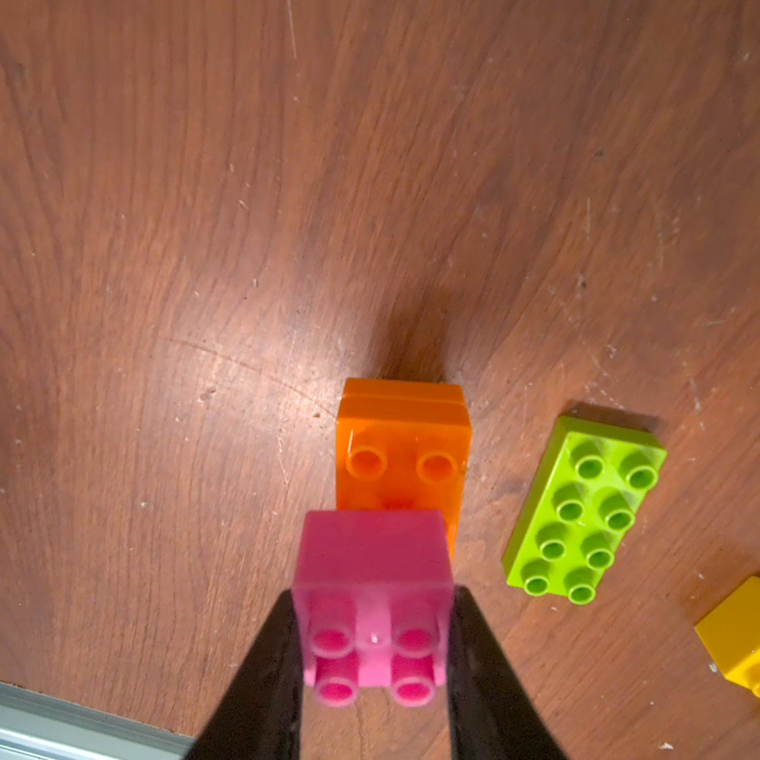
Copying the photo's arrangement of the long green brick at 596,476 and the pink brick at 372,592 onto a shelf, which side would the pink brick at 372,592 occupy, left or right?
left
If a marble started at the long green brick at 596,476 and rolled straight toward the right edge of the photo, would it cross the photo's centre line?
no
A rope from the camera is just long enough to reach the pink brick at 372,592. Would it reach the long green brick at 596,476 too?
no
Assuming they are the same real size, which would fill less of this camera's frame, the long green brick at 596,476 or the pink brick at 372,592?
the long green brick
